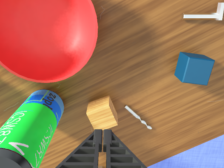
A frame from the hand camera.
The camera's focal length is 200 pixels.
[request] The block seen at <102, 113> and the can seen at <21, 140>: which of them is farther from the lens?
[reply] The block
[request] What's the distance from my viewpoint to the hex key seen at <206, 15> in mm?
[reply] 245mm
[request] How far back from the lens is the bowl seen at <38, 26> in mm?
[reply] 250mm
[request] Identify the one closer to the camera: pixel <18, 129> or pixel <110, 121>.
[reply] Pixel <18, 129>
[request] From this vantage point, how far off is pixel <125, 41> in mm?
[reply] 262mm
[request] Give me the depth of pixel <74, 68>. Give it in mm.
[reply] 238mm
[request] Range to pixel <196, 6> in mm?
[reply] 248mm
